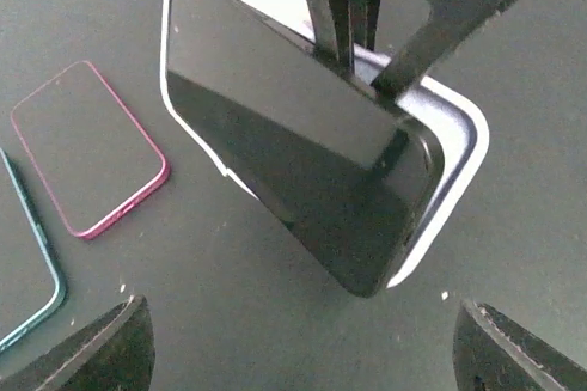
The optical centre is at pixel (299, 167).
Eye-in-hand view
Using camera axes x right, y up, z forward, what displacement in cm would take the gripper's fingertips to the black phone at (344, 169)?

(1.4, 3.2, 5.6)

